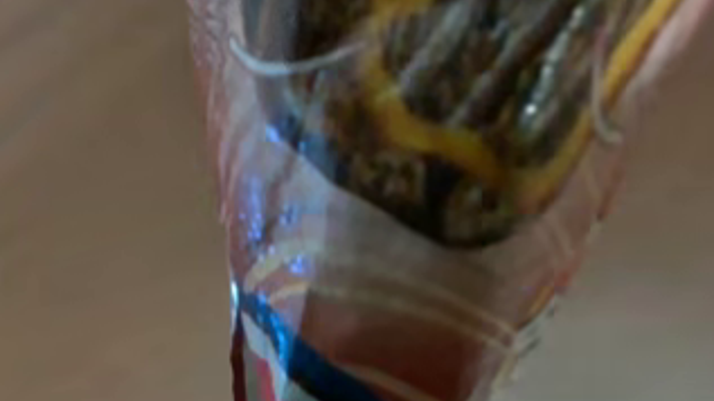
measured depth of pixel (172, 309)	22.3 cm
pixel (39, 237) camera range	22.4 cm
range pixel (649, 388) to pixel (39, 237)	18.8 cm
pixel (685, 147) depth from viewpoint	20.2 cm
